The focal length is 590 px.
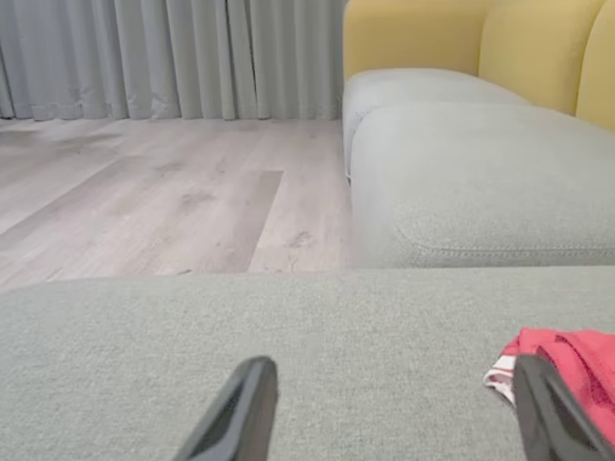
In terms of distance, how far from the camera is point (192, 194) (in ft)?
7.11

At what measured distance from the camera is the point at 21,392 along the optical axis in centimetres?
32.3

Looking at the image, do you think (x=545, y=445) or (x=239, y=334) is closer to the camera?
(x=545, y=445)

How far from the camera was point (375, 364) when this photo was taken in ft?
1.02

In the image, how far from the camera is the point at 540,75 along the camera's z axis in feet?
6.12

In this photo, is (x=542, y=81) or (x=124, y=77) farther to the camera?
(x=124, y=77)

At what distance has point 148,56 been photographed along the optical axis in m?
3.77

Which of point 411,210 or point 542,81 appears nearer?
point 411,210

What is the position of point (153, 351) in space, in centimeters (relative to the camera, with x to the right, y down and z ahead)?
(-8.9, 7.0, 35.2)

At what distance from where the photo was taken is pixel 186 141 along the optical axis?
309.8 cm

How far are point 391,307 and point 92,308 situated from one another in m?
0.21

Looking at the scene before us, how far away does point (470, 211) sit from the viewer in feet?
2.24

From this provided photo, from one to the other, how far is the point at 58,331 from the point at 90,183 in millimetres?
2069

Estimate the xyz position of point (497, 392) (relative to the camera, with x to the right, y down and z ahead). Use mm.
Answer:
(94, 79, 277)

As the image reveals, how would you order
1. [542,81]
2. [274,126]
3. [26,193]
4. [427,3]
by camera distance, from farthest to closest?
1. [274,126]
2. [427,3]
3. [26,193]
4. [542,81]

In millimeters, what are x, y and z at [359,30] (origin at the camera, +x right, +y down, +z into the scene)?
(247, -895, 2855)

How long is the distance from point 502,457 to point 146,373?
0.19 metres

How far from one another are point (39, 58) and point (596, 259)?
12.444ft

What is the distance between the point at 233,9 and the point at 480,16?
5.066 ft

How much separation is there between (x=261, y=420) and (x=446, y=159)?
855 mm

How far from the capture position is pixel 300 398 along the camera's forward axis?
28.8 centimetres

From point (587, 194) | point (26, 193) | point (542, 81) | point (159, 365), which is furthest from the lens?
point (26, 193)

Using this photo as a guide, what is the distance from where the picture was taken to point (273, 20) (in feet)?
12.09
